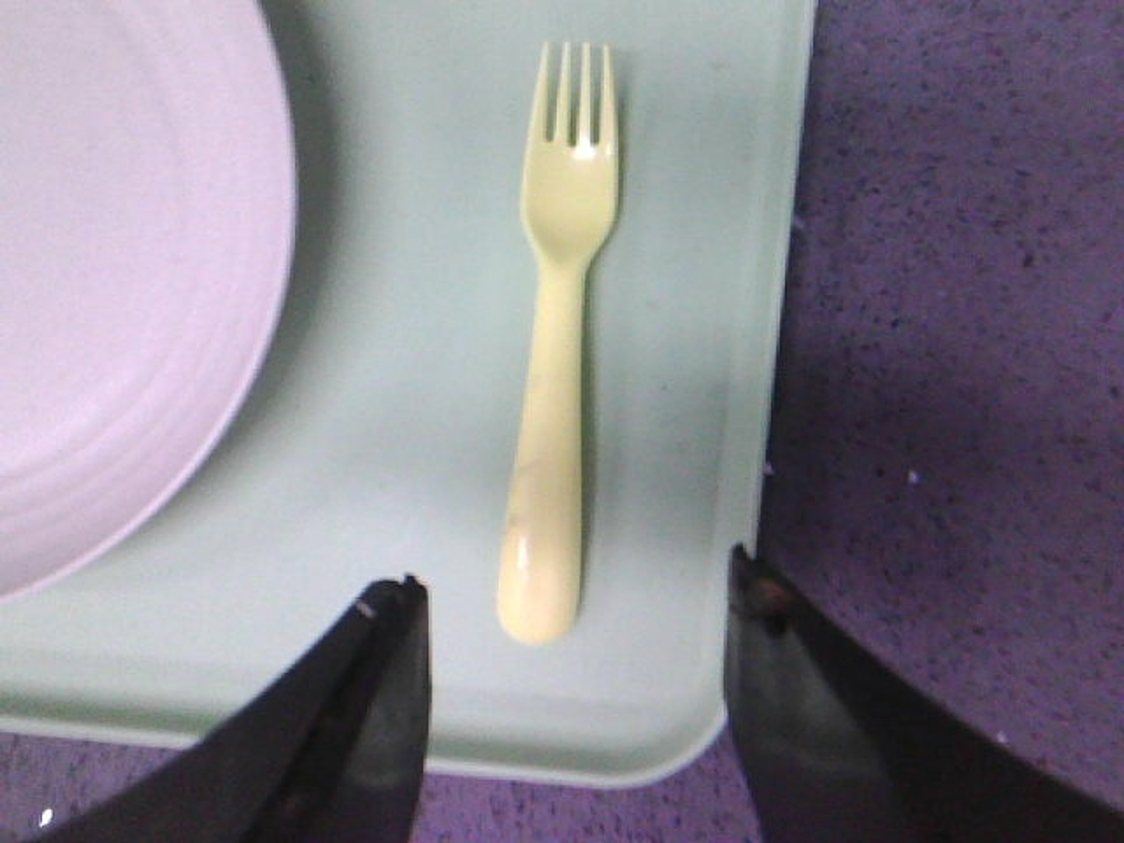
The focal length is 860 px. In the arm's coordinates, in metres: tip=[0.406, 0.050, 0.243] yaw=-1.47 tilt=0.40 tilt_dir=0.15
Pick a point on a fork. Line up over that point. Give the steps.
Fork: at (568, 206)
Going straight down, the gripper lands at: (583, 537)
Offset right in the image ≈ -0.002 m
Offset up in the image ≈ 0.089 m
Image right, in the arm's axes = (cos(yaw), sin(yaw)) = (cos(-1.47), sin(-1.47)) = (0.101, -0.995)
Image up, in the arm's axes = (-sin(yaw), cos(yaw)) = (0.995, 0.101)
Move = offset right × image right + offset up × image up = -0.002 × (0.101, -0.995) + 0.089 × (0.995, 0.101) = (0.088, 0.011) m
Target = tip + move = (0.406, 0.050) + (0.088, 0.011) = (0.494, 0.061) m
Distance to move = √(0.088² + 0.011²) = 0.089 m
Lined up before moving (within 0.02 m)? 0.089 ≥ 0.02, so no
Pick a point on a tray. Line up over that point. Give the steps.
Tray: at (360, 466)
Going straight down, the gripper lands at: (583, 537)
Offset right in the image ≈ -0.061 m
Offset up in the image ≈ 0.021 m
Image right, in the arm's axes = (cos(yaw), sin(yaw)) = (cos(-1.47), sin(-1.47)) = (0.101, -0.995)
Image up, in the arm's axes = (-sin(yaw), cos(yaw)) = (0.995, 0.101)
Move = offset right × image right + offset up × image up = -0.061 × (0.101, -0.995) + 0.021 × (0.995, 0.101) = (0.015, 0.063) m
Target = tip + move = (0.406, 0.050) + (0.015, 0.063) = (0.421, 0.113) m
Distance to move = √(0.015² + 0.063²) = 0.065 m
Lined up before moving (within 0.02 m)? 0.065 ≥ 0.02, so no
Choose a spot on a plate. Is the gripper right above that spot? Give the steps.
Plate: at (146, 132)
Going straight down, the gripper lands at: (583, 537)
Offset right in the image ≈ -0.114 m
Offset up in the image ≈ 0.111 m
Image right, in the arm's axes = (cos(yaw), sin(yaw)) = (cos(-1.47), sin(-1.47)) = (0.101, -0.995)
Image up, in the arm's axes = (-sin(yaw), cos(yaw)) = (0.995, 0.101)
Move = offset right × image right + offset up × image up = -0.114 × (0.101, -0.995) + 0.111 × (0.995, 0.101) = (0.099, 0.125) m
Target = tip + move = (0.406, 0.050) + (0.099, 0.125) = (0.505, 0.175) m
Distance to move = √(0.099² + 0.125²) = 0.159 m
Lined up (within 0.02 m)? 0.159 ≥ 0.02, so no
